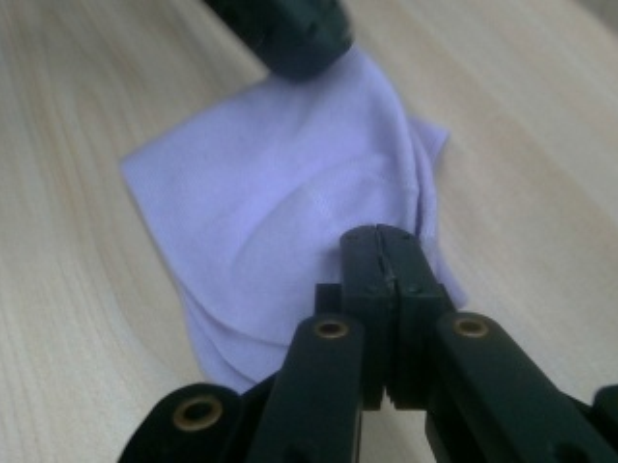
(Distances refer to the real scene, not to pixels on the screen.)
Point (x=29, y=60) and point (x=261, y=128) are 12.3 centimeters apart.
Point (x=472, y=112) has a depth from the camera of 14.2 centimeters.
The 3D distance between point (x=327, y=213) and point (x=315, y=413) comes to 6.2 centimeters.
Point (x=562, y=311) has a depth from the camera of 11.5 centimeters.
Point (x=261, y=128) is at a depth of 12.0 centimeters.
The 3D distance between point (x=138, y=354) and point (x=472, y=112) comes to 13.3 centimeters.
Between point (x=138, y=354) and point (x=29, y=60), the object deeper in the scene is point (x=29, y=60).
